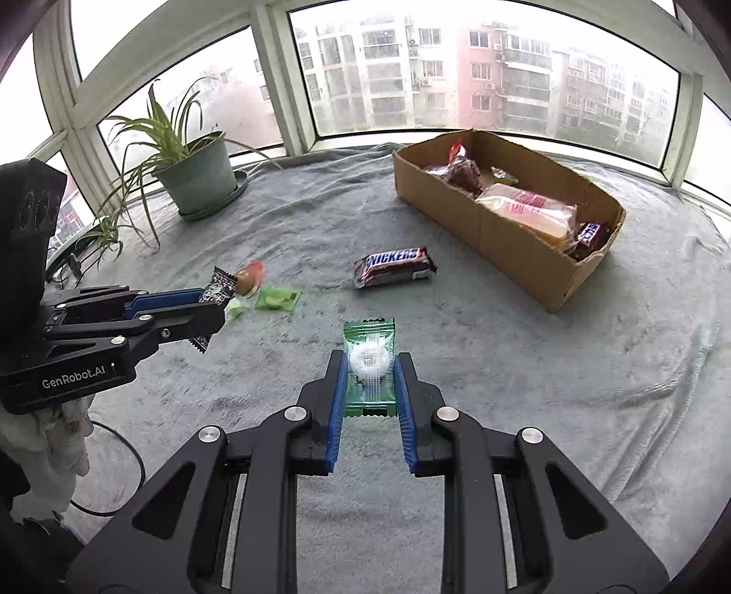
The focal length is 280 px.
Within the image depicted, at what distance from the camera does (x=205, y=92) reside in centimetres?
41.9

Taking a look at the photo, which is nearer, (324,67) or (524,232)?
(524,232)

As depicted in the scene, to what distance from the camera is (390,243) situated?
11.81 inches

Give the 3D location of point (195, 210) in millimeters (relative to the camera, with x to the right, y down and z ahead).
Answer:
(-293, -134, 406)

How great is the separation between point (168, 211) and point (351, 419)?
1.861 ft

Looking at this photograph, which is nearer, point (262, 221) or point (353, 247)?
point (353, 247)

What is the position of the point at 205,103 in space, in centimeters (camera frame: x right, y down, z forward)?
(-35.1, -40.2, 44.0)

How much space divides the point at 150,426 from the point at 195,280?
0.628 ft

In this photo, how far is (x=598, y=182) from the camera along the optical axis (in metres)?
0.343

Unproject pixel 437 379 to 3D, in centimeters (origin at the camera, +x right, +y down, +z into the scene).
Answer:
(5.2, 6.7, 19.6)

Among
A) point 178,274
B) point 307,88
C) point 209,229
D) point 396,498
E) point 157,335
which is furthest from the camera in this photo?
point 307,88

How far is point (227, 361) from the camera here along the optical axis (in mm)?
230

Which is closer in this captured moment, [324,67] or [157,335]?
[157,335]

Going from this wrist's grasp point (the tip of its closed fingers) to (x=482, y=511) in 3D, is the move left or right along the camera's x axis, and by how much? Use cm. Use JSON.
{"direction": "right", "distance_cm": 2.3}

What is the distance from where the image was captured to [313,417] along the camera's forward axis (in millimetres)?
77

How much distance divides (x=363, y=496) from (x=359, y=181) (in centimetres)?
38.6

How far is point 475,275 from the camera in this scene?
254 millimetres

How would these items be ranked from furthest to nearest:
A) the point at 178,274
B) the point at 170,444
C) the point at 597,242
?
the point at 178,274, the point at 597,242, the point at 170,444

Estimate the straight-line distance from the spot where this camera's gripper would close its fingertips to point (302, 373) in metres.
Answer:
0.106

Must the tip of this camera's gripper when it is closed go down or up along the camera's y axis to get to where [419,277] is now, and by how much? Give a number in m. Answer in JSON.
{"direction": "up", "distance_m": 0.047}

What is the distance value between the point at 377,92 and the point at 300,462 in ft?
1.764

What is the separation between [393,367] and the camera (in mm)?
120

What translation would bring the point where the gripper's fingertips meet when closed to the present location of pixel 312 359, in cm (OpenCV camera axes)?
(-4.6, 2.1, 9.3)

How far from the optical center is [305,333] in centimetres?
24.0

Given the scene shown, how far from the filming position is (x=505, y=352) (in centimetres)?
20.0

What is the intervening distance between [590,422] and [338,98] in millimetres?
585

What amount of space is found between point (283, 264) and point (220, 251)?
0.368 ft
